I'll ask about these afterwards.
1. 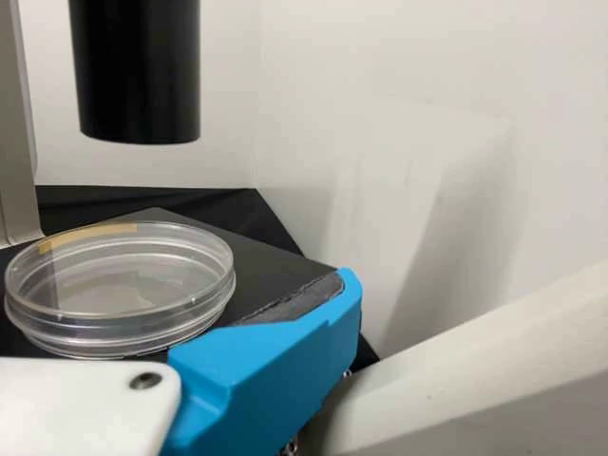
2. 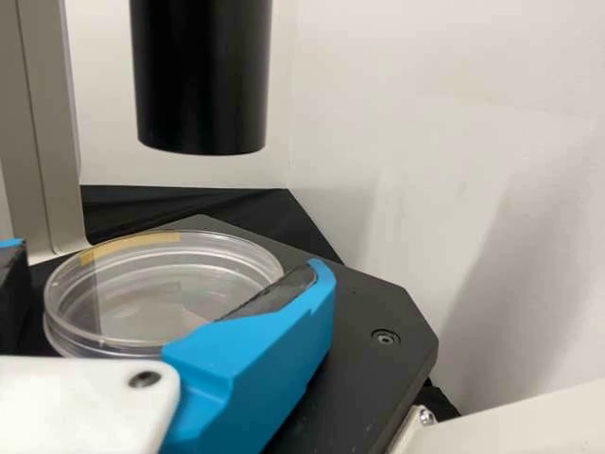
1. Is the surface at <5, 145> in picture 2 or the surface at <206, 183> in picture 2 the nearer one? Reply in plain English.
The nearer one is the surface at <5, 145> in picture 2.
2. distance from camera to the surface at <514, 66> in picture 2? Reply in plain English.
It's about 13.3 in away.
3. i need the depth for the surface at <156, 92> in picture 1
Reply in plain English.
Close to 6.1 in.
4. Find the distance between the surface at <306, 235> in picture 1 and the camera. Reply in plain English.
About 28.3 in.
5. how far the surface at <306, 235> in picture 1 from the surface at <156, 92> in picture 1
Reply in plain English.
Somewhere around 22.5 in.
